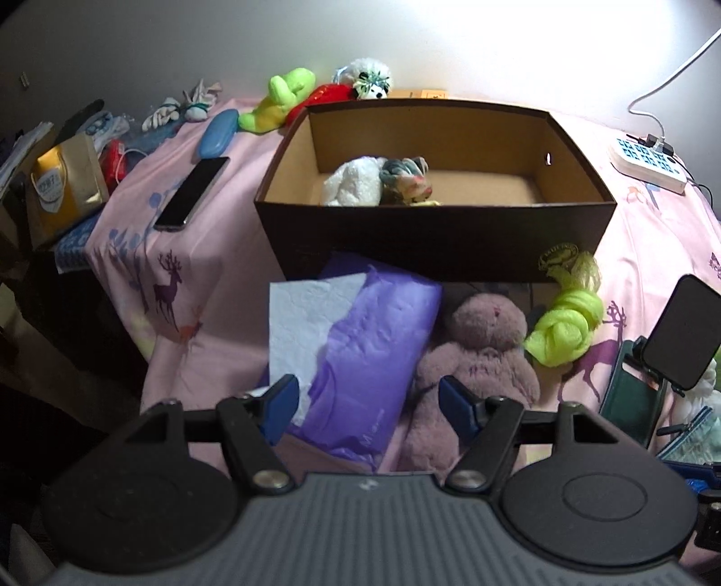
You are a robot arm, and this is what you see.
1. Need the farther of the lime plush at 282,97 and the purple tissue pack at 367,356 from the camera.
lime plush
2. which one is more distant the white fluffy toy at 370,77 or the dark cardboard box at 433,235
white fluffy toy
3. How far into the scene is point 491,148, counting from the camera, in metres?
0.403
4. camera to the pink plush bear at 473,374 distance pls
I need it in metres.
0.234
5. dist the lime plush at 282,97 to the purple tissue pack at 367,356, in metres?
0.536
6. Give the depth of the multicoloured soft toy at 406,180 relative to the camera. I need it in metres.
0.353
